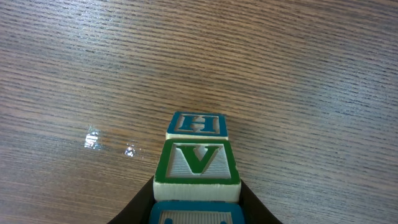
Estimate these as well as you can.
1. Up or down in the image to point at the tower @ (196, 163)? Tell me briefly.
Looks like up.
